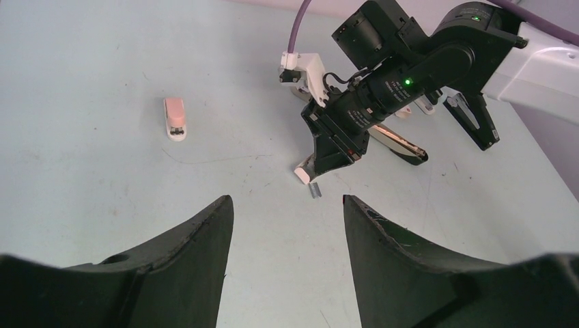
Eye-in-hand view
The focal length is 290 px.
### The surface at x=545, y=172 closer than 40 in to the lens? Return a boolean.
true

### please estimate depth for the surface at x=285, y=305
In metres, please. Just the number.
0.374

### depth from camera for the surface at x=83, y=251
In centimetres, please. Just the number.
33.3

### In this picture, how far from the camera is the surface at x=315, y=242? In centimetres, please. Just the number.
42.6

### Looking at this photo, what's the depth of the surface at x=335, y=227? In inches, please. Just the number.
17.7

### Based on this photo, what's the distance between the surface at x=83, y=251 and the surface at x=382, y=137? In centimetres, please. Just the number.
48.6

